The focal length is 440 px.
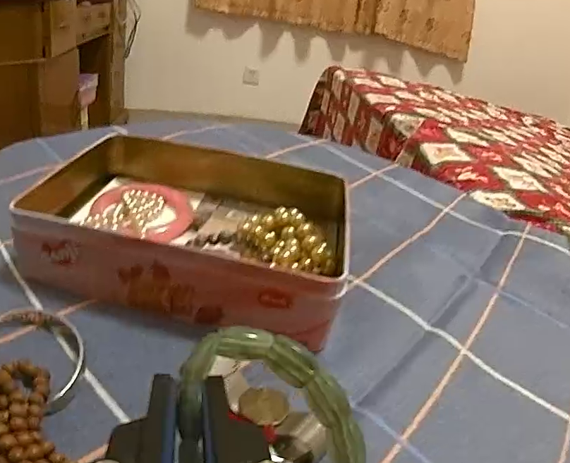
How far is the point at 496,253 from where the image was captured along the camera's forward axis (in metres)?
0.365

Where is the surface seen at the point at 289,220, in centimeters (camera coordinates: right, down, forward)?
(0.3, -0.8, 31.0)

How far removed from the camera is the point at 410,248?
0.357 m

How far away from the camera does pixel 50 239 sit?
21.9 cm

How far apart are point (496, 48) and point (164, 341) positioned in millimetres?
2725

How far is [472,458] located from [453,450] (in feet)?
0.039

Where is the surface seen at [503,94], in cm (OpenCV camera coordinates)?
(141.9, -87.6, 239.8)

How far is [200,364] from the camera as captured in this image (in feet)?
0.374

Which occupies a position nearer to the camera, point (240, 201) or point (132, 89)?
point (240, 201)

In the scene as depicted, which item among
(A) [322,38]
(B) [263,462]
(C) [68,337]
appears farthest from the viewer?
(A) [322,38]

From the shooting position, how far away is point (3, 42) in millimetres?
932

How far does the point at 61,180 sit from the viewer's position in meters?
0.276

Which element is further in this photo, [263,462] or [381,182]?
[381,182]

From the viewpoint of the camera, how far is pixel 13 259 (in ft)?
0.813

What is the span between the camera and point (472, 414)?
0.210 meters

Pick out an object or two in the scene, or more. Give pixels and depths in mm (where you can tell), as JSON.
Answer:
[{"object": "silver bangle", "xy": [27, 354]}, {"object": "green jade bracelet", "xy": [281, 370]}, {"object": "pink tin box", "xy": [182, 284], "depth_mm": 221}]

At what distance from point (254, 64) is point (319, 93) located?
0.860 metres

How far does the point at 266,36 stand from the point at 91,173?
2082 millimetres
